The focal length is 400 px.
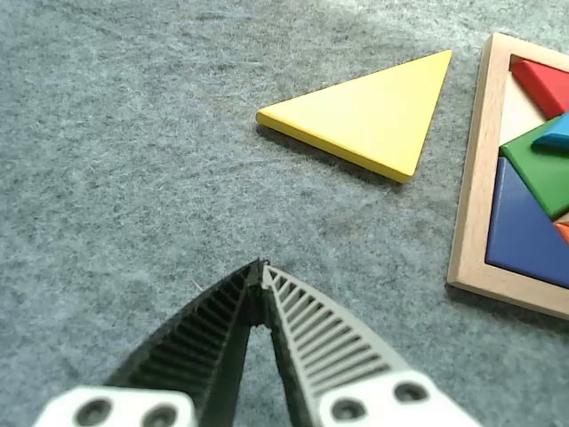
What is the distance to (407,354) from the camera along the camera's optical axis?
5.94 inches

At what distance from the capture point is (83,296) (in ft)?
0.471

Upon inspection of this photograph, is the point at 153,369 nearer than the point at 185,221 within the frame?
Yes

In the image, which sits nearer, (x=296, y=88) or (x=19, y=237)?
(x=19, y=237)

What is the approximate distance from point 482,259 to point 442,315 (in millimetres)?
26

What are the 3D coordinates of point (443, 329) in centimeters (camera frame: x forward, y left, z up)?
(15.4, -6.1, -4.5)

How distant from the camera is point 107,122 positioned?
163 mm

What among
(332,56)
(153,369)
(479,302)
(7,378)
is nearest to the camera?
(153,369)

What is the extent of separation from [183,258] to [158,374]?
6.9cm

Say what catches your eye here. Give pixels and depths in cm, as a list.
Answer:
- tray (471,178): 16.5 cm
- large yellow triangle (373,111): 16.7 cm

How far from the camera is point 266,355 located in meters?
0.145

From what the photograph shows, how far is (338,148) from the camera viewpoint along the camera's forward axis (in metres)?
0.161

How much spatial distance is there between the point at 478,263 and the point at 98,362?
14.3 centimetres

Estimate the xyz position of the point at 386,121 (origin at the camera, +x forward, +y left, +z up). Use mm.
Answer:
(166, -42, 38)

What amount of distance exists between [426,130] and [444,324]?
0.078m

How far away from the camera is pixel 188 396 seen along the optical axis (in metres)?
0.080

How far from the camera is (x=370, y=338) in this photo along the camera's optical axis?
0.092 m

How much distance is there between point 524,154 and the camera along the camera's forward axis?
0.168 metres
